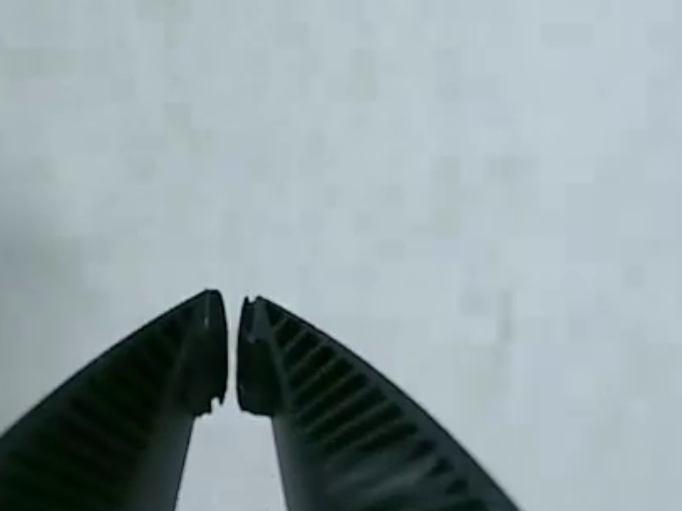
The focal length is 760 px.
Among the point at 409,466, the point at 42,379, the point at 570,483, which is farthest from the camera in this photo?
the point at 570,483

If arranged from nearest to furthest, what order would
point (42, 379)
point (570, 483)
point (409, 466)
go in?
point (409, 466) → point (42, 379) → point (570, 483)

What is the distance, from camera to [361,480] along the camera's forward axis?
9.4cm

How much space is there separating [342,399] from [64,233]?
0.101 m

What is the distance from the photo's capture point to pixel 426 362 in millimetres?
230

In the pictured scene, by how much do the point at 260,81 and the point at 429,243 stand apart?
7.1 centimetres

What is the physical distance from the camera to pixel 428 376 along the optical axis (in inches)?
9.08

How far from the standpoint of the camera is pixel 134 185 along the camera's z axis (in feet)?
0.617

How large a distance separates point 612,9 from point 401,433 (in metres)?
0.217

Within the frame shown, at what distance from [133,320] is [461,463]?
109 millimetres

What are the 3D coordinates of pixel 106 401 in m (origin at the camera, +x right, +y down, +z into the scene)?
(-0.033, 0.020, 0.104)

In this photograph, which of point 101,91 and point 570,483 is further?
point 570,483

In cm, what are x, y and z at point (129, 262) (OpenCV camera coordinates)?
(-5.2, 0.2, 18.5)

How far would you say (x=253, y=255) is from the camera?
0.663 feet

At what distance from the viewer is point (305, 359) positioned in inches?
4.60

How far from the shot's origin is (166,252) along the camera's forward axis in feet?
0.621

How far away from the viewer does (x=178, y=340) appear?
0.121 m

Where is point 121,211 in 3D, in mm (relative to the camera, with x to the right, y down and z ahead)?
(-55, -11, 186)

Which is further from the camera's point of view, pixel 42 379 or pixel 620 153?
pixel 620 153

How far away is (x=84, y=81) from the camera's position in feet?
0.613

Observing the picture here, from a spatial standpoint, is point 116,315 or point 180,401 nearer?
point 180,401

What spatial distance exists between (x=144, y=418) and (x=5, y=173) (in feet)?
0.324

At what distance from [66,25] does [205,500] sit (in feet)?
0.425
